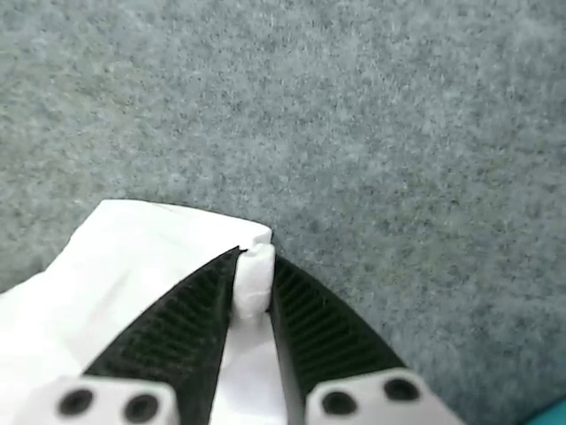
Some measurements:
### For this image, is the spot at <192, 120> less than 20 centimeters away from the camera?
Yes.

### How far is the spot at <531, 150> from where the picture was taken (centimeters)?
14.5

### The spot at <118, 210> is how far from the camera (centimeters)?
14.3

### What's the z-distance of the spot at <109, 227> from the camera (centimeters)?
14.1

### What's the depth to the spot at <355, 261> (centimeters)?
14.8

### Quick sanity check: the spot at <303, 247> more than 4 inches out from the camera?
Yes.

